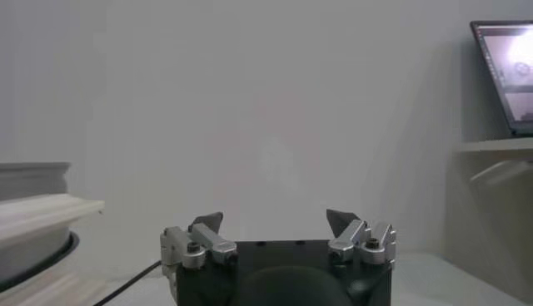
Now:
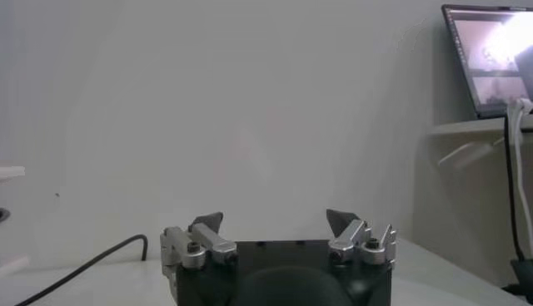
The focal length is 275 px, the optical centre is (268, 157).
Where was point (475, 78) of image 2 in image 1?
[508, 94]
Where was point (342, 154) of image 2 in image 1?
[371, 171]
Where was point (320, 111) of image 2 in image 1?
[348, 129]
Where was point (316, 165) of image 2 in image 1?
[345, 182]
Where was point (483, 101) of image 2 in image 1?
[518, 117]
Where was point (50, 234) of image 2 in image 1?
[98, 247]
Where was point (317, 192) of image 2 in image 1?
[347, 209]
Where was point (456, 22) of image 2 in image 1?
[486, 38]
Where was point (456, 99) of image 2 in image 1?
[488, 114]
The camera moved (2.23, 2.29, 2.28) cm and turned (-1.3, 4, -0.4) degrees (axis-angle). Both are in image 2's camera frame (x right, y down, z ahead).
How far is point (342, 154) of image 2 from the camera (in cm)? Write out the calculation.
Match in image 1: (371, 171)
Lens distortion: small
Without the rotation = (371, 171) rotated by (1.3, -4, 0.4) degrees = (349, 165)
Parallax in y = 165 - 154 = 11 px
Pixels from centre = 165 - 157 = 8 px
Depth = (focal length · move down - pixels from centre · move ahead) / parallax = (275 · 2.29 - 8 · 2.28) / 11 = (629.75 - 18.24) / 11 = 611.51 / 11 = 55.6 cm
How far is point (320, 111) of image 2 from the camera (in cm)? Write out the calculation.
Match in image 1: (348, 129)
Lens distortion: small
Without the rotation = (348, 129) rotated by (1.3, -4, 0.4) degrees = (328, 124)
Parallax in y = 124 - 111 = 13 px
Pixels from centre = 124 - 157 = -33 px
Depth = (focal length · move down - pixels from centre · move ahead) / parallax = (275 · 2.29 - (-33) · 2.28) / 13 = (629.75 - (-75.24)) / 13 = 704.99 / 13 = 54.2 cm
